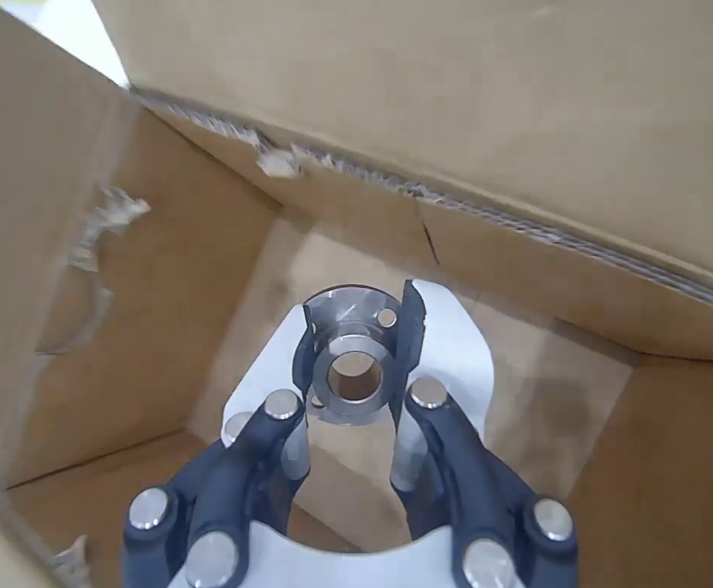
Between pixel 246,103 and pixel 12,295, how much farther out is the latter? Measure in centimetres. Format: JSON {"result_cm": 2.7}
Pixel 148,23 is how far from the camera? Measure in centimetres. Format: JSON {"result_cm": 12.6}
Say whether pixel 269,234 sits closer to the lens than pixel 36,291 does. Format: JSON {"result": false}
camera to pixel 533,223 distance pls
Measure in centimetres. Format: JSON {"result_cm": 11.1}
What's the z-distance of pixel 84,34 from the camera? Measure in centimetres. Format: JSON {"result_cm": 42.7}
